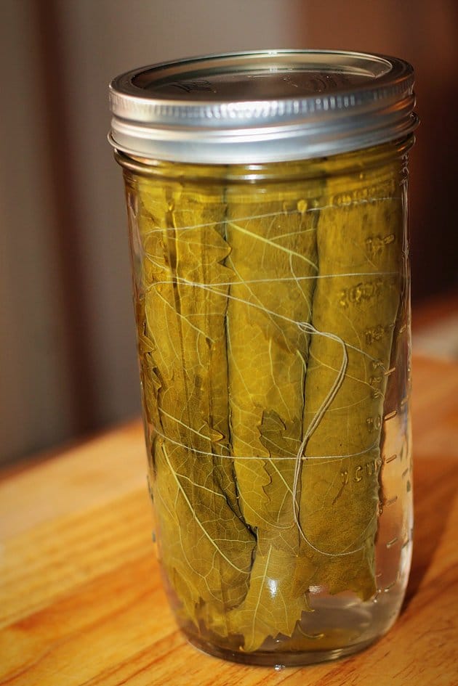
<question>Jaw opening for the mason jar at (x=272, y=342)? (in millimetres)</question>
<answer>~82 mm</answer>
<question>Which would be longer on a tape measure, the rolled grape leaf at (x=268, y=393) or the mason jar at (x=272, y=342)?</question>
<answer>the mason jar</answer>
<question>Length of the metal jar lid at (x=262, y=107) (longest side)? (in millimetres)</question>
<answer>~87 mm</answer>
